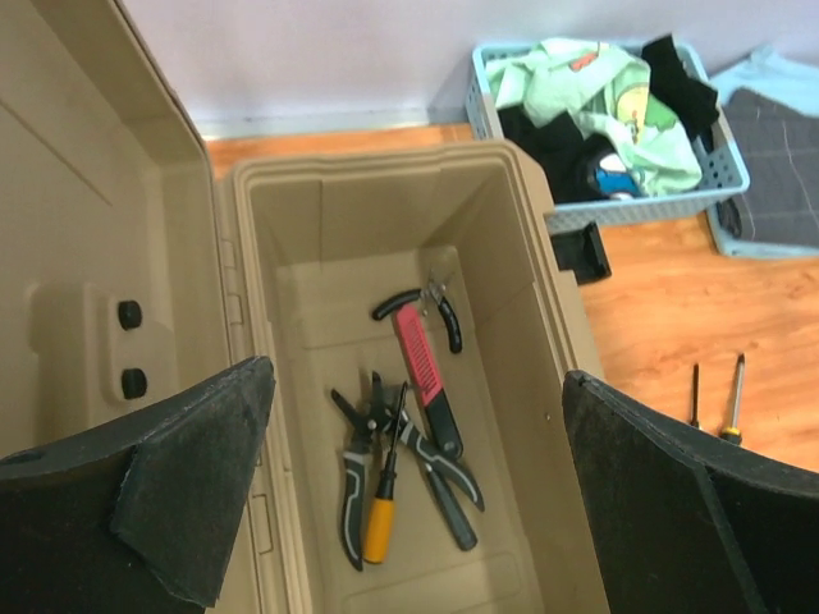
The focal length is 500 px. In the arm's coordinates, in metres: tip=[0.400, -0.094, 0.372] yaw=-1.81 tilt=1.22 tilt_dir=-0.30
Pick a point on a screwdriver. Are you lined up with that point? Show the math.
Screwdriver: at (376, 543)
Spot straight below the gripper: (357, 452)
Error right in the picture ≈ 0.022 m
Error up in the picture ≈ -0.077 m
Picture right, in the arm's axes = (cos(yaw), sin(yaw)) = (cos(-1.81), sin(-1.81)) = (-0.237, -0.972)
Picture up, in the arm's axes = (-sin(yaw), cos(yaw)) = (0.972, -0.237)
Move = error right × picture right + error up × picture up = 0.022 × (-0.237, -0.972) + (-0.077) × (0.972, -0.237) = (-0.080, -0.003) m
Goal = tip + move = (0.400, -0.094) + (-0.080, -0.003) = (0.320, -0.097) m
Distance to move = √((-0.080)² + (-0.003)²) = 0.080 m
Lined up (within 0.02 m)? 0.080 ≥ 0.02, so no
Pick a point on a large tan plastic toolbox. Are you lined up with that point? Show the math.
Large tan plastic toolbox: at (300, 291)
Spot straight below the gripper: (357, 452)
Error right in the picture ≈ -0.067 m
Error up in the picture ≈ 0.157 m
Picture right, in the arm's axes = (cos(yaw), sin(yaw)) = (cos(-1.81), sin(-1.81)) = (-0.237, -0.972)
Picture up, in the arm's axes = (-sin(yaw), cos(yaw)) = (0.972, -0.237)
Move = error right × picture right + error up × picture up = -0.067 × (-0.237, -0.972) + 0.157 × (0.972, -0.237) = (0.168, 0.028) m
Goal = tip + move = (0.400, -0.094) + (0.168, 0.028) = (0.568, -0.066) m
Distance to move = √(0.168² + 0.028²) = 0.170 m
Lined up (within 0.02 m)? 0.170 ≥ 0.02, so no
